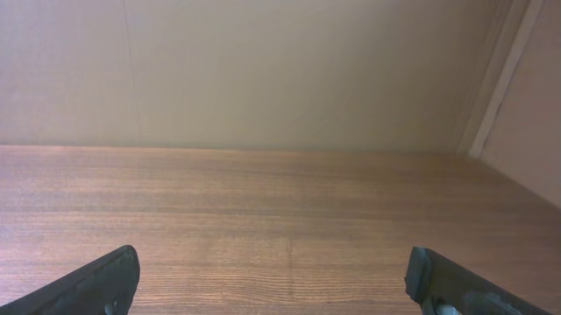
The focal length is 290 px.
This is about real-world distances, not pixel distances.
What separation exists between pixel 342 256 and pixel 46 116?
63.7 cm

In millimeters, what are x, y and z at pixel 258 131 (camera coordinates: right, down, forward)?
(-43, -56, 628)

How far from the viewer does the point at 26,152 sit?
1.834 ft

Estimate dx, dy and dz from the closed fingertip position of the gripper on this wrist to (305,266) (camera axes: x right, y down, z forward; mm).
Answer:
(33, 94, 238)

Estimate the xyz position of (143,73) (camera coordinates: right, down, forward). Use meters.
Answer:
(-0.266, -0.166, 0.559)

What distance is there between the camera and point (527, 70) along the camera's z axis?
0.56 m

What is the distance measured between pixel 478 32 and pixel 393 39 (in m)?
0.18

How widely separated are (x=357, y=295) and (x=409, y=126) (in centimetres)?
46.4

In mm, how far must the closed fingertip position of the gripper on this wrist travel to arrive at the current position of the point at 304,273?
251

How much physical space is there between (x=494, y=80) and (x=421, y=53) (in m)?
0.19

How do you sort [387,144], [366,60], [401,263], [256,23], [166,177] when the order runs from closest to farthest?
1. [401,263]
2. [166,177]
3. [256,23]
4. [366,60]
5. [387,144]

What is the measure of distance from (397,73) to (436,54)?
86 mm

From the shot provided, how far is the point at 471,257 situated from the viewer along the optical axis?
0.36 metres

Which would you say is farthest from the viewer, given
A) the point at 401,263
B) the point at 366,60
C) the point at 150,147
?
the point at 150,147

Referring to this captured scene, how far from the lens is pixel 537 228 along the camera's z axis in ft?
1.39

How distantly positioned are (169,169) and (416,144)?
0.55 meters

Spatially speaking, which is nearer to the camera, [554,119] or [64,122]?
[554,119]

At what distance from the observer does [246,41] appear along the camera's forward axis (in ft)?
1.80

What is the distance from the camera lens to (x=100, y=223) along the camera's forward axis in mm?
381

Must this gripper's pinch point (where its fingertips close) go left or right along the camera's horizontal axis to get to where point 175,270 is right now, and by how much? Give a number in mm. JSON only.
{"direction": "left", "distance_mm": 114}

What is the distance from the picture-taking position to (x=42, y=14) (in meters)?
0.51

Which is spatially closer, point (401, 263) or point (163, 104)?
point (401, 263)

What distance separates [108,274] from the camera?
77 millimetres

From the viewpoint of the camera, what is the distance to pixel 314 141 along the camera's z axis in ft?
2.12

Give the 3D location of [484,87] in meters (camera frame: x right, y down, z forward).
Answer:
(0.457, -0.153, 0.622)

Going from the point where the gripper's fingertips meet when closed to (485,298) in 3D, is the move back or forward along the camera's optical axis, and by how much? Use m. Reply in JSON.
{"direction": "back", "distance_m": 0.031}

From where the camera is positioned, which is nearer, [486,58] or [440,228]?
[440,228]
